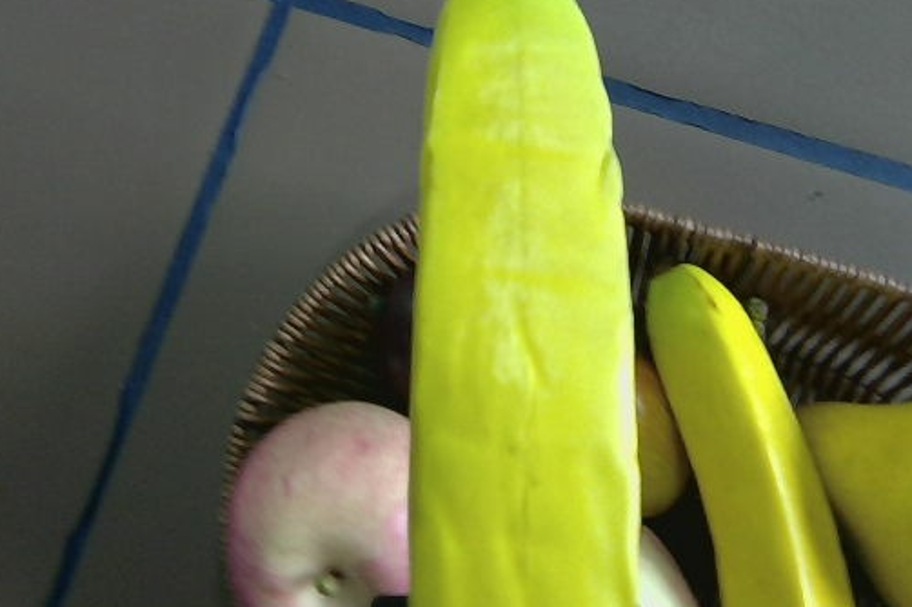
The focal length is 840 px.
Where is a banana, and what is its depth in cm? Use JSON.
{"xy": [769, 509], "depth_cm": 24.2}
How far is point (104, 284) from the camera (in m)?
0.38
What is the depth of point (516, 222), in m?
0.12
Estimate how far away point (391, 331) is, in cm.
32.0
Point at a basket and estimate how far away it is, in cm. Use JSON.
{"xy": [862, 337], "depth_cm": 29.6}
